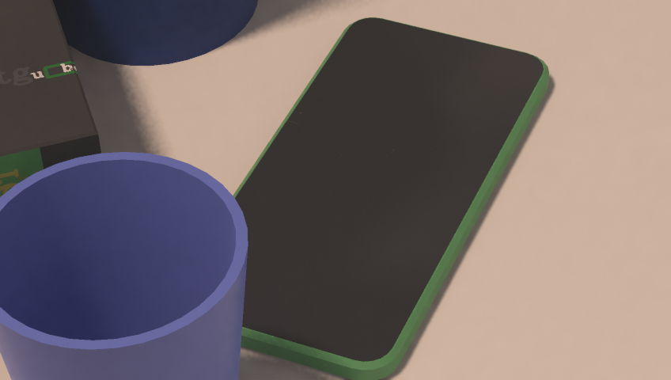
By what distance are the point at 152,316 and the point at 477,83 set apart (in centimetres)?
16.6

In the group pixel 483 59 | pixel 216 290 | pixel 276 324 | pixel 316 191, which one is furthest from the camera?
pixel 483 59

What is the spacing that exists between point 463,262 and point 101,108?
0.143 meters

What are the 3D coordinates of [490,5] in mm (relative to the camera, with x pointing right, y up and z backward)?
(56, 66, -716)

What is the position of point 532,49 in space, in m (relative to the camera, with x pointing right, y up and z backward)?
(0.069, 0.049, -0.697)

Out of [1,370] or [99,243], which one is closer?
[99,243]

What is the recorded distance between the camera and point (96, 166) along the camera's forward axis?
52.8 centimetres

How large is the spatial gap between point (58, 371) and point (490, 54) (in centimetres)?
24.6

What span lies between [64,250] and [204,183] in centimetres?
4.7

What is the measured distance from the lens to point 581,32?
2.304 ft

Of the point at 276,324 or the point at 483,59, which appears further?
the point at 483,59

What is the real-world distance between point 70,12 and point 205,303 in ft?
0.766

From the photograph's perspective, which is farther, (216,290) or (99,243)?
(99,243)

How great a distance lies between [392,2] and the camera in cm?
71.9

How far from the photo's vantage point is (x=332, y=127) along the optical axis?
2.158 ft

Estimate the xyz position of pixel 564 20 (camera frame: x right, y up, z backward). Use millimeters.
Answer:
(81, 60, -708)

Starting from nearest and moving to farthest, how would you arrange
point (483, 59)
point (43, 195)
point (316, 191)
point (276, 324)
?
point (43, 195), point (276, 324), point (316, 191), point (483, 59)

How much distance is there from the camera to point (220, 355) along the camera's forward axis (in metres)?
0.505

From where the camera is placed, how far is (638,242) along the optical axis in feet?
2.052

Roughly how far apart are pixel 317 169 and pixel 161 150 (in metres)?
0.057

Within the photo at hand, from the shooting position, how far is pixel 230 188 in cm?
65.0

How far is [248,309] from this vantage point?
599mm

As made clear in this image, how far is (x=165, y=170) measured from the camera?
0.526 m
